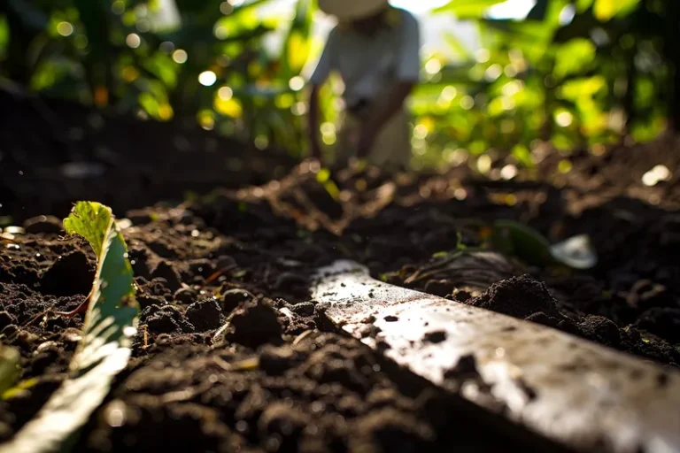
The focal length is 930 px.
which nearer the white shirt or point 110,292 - point 110,292
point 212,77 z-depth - 4.36 m
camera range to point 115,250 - 1.83 m
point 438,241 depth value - 2.45 m
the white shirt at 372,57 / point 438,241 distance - 1.66 m
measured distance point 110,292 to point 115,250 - 0.09 m
